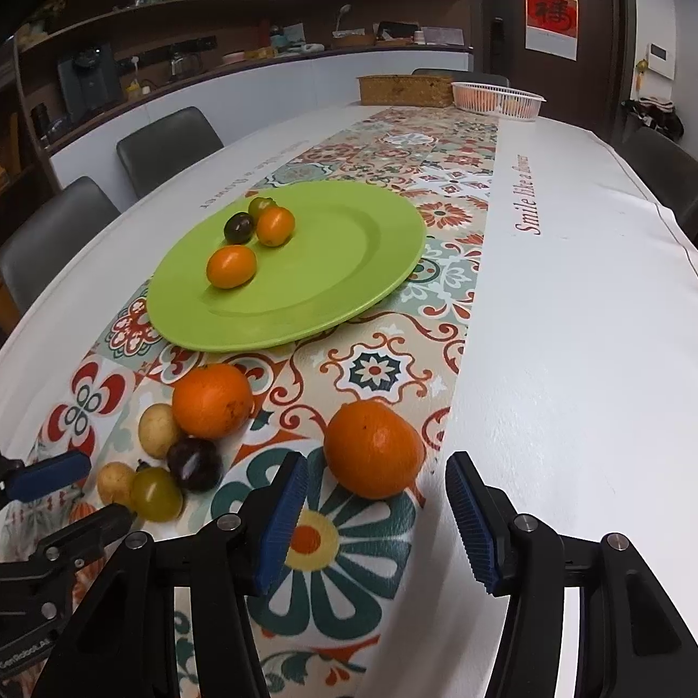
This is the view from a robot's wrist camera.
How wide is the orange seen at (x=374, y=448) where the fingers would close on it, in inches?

It's about 1.6in across.

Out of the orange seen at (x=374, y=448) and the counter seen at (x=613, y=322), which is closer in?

The nearer one is the orange.

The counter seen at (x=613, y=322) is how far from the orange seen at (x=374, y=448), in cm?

Approximately 19.2cm.

